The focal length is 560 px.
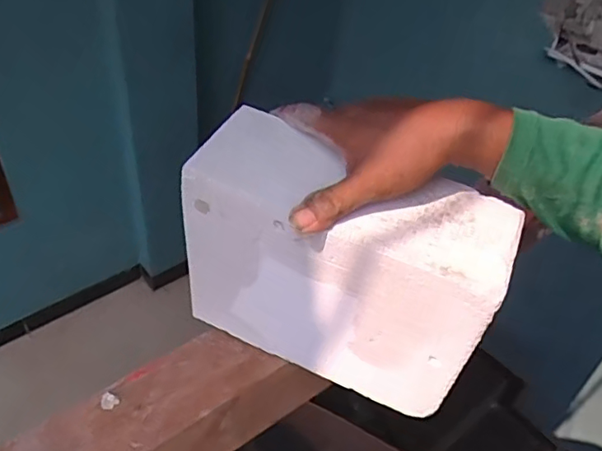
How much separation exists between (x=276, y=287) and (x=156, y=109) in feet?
6.38

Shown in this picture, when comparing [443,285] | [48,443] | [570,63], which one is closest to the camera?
[443,285]

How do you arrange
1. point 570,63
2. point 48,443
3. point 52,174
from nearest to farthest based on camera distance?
point 48,443 < point 570,63 < point 52,174

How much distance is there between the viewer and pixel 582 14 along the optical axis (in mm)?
1887

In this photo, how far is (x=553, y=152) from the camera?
0.39 meters

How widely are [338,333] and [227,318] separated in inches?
4.82

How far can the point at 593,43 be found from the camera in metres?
1.92

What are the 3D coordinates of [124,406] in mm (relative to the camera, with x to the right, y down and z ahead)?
(-161, 166, 514)

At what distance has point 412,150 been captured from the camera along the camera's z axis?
39.7 cm

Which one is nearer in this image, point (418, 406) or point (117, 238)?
point (418, 406)

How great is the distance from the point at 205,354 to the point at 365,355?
0.17 meters

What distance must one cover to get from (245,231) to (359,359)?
156mm

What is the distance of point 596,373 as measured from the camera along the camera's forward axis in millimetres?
2470

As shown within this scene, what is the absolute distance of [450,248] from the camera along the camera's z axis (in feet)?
1.32

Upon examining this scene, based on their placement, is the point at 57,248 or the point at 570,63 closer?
the point at 570,63

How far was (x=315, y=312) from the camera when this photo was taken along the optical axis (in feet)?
1.58

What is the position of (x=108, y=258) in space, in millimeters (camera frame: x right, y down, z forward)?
(-891, 150, 2601)

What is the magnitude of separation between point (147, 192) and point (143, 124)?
1.161 ft

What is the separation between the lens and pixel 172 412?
0.52 metres

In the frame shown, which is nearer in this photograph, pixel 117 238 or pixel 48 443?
pixel 48 443

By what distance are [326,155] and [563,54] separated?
6.202 feet

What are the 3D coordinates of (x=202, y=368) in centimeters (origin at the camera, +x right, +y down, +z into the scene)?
(-9.7, 14.0, 55.3)

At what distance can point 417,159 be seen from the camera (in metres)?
0.40
